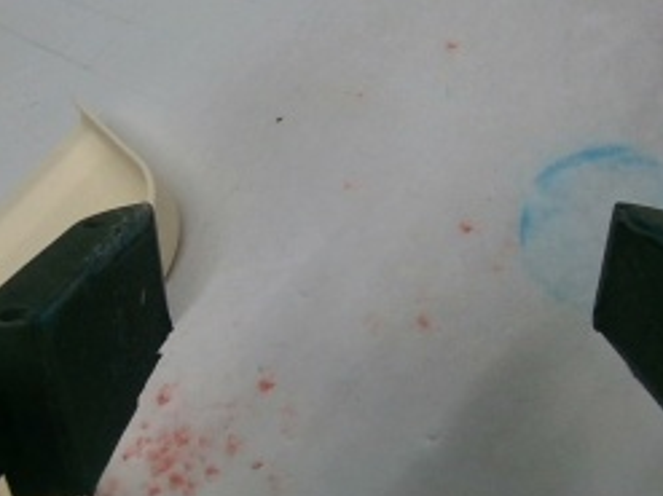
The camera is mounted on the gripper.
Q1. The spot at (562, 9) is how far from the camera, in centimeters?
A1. Roughly 18.7 cm.

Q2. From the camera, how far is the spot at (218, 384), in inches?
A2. 6.4 in or so.

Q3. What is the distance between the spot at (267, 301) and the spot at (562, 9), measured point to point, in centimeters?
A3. Close to 13.2 cm.

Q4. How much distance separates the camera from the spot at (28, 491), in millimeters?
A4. About 76 mm from the camera.

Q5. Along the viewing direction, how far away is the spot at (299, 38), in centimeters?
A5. It's 22.9 cm away.

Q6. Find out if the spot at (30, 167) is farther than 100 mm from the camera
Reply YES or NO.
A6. YES

